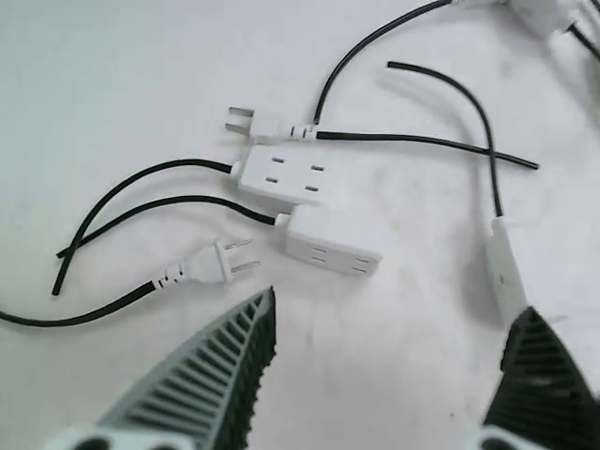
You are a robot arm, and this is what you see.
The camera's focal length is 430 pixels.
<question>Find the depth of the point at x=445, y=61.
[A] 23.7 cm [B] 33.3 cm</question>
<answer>A</answer>
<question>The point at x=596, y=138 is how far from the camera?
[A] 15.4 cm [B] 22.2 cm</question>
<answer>B</answer>
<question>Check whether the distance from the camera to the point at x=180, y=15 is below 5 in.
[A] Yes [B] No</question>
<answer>B</answer>
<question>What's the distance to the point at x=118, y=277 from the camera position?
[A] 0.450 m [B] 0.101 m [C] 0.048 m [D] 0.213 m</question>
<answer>D</answer>
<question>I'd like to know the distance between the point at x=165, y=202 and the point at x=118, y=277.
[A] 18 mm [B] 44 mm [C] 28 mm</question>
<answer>B</answer>
